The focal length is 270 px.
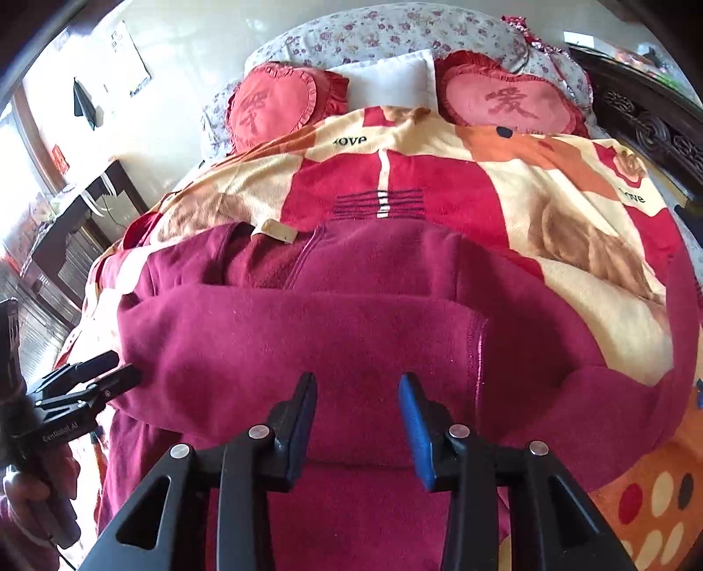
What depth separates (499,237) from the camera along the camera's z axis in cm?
22.3

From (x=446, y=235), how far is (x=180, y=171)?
162.7 cm

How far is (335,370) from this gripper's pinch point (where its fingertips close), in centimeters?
1.7

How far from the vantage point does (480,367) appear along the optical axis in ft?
0.387

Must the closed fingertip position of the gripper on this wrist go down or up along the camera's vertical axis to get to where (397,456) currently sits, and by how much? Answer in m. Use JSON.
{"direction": "down", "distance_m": 0.038}

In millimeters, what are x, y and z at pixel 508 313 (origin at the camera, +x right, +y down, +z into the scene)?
(91, 1, 141)

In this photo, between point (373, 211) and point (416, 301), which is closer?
point (416, 301)

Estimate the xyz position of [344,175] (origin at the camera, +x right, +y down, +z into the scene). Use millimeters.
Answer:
(-12, -176, 320)

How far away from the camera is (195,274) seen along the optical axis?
0.208 m

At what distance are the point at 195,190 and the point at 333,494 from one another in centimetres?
43.5

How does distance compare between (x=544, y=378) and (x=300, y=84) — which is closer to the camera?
(x=544, y=378)

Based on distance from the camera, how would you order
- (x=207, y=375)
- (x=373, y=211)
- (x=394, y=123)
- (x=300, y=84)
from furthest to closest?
(x=300, y=84) → (x=394, y=123) → (x=373, y=211) → (x=207, y=375)

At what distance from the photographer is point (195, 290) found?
0.638 ft

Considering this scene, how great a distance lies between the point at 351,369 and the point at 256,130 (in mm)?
669

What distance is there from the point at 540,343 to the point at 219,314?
8.34 inches

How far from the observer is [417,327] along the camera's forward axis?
134 millimetres

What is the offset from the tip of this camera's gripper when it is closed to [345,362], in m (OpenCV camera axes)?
(-0.005, -0.010, 0.011)

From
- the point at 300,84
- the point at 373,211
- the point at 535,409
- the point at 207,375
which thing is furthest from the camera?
the point at 300,84

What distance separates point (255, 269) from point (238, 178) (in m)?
0.237

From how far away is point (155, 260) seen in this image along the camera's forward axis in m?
0.232

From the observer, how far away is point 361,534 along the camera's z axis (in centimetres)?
11.0

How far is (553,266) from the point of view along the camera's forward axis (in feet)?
0.524

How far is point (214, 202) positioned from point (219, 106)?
2.085 feet

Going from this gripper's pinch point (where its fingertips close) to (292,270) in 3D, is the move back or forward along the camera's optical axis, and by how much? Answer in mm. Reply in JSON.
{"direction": "forward", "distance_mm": 52}

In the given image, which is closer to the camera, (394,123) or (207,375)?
(207,375)

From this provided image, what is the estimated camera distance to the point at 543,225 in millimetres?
212

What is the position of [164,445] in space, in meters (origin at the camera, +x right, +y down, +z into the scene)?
(-0.155, 0.110, 0.163)
